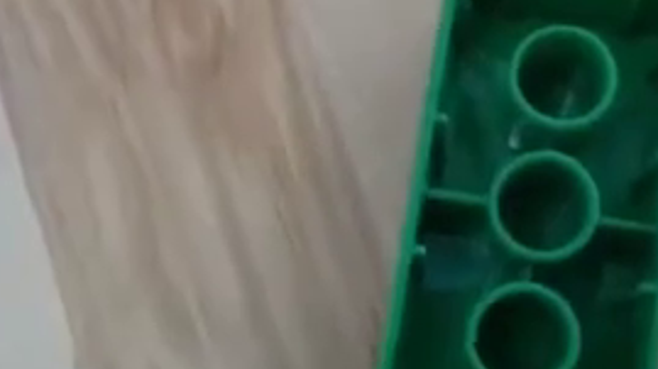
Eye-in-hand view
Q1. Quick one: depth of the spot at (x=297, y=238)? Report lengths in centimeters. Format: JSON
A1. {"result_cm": 11.7}

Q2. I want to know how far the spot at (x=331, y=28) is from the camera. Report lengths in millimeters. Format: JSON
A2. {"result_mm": 125}

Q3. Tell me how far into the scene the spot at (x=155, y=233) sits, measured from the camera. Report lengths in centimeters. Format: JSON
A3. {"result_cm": 12.0}

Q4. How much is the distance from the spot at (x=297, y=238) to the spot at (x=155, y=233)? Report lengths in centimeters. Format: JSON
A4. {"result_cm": 2.1}

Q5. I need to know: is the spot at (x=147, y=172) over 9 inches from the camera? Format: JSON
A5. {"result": false}

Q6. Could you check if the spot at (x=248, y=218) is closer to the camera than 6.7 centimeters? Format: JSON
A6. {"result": false}

